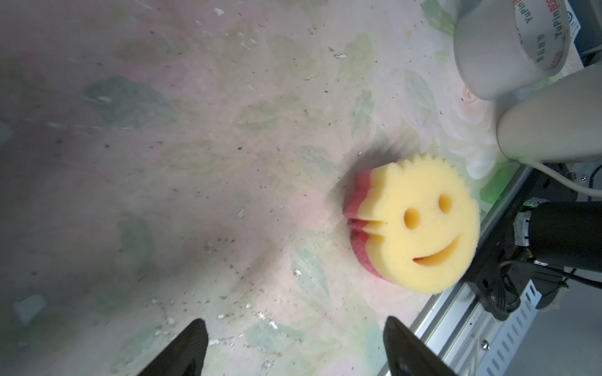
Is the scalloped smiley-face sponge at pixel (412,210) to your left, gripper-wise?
no
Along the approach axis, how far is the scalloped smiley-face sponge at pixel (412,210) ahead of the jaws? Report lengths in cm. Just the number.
7.8
